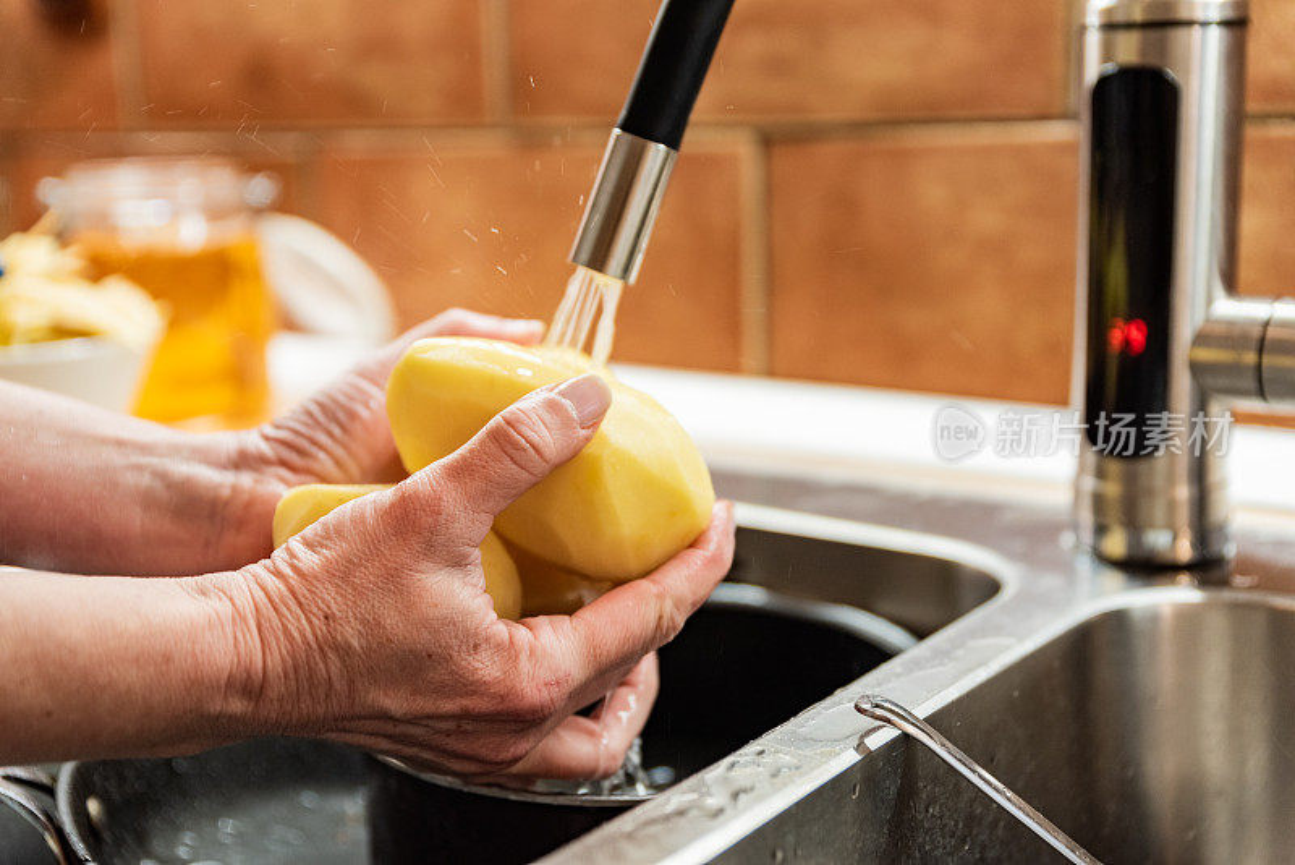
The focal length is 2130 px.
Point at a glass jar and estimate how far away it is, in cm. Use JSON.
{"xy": [182, 272], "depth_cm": 111.7}
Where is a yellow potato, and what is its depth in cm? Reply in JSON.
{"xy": [578, 496], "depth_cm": 67.1}
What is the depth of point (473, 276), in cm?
70.3
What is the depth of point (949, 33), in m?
1.091
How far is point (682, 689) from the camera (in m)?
0.859
